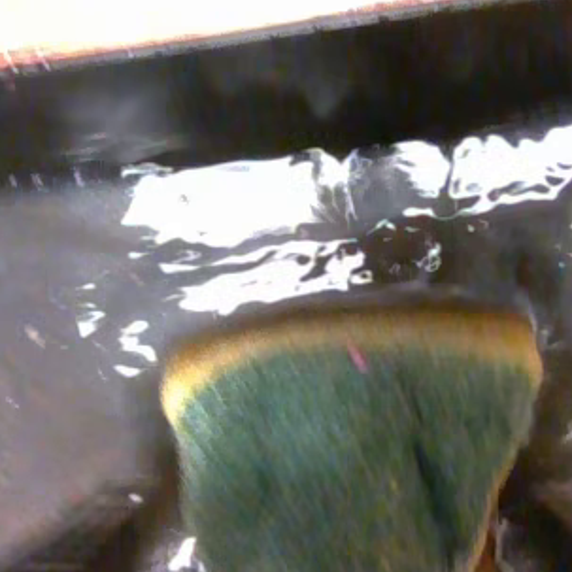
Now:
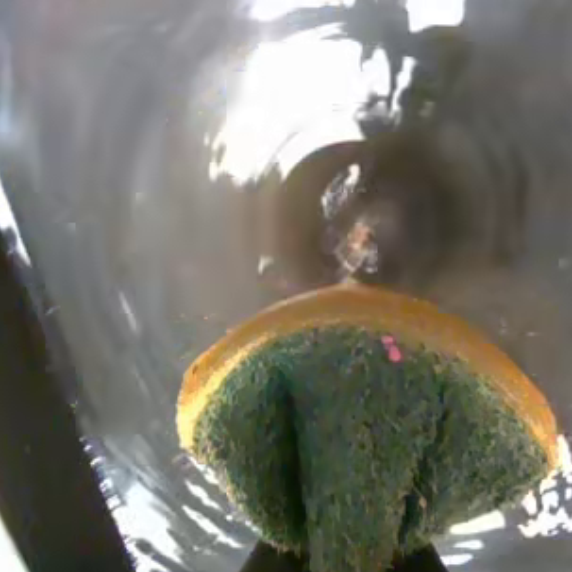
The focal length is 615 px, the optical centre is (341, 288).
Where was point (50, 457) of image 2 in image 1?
out of view
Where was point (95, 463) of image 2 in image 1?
out of view
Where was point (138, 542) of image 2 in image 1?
out of view
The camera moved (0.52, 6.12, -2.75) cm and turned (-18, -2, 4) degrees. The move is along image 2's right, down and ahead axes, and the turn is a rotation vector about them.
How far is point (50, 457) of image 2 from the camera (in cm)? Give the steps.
In image 1: out of view, so can't triangulate
Estimated depth: about 17.3 cm
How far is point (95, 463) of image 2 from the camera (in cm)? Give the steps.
In image 1: out of view, so can't triangulate
Estimated depth: about 18.8 cm
